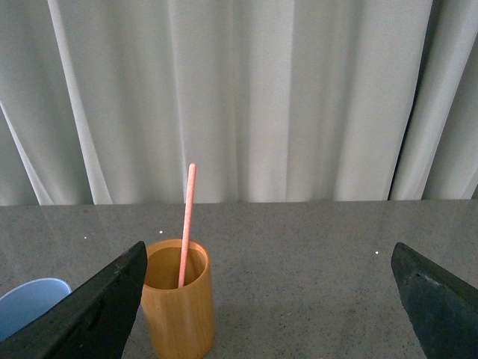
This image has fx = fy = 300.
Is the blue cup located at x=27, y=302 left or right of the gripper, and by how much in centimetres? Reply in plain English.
24.2 centimetres to the left to line up with the blue cup located at x=27, y=302.
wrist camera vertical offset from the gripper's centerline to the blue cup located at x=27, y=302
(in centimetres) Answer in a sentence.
Go 20.6 centimetres down.
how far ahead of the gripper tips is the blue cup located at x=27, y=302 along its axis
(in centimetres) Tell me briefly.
13.8 centimetres from the fingertips.
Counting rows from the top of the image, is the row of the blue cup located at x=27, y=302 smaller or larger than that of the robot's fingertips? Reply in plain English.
The row number is larger for the blue cup located at x=27, y=302.
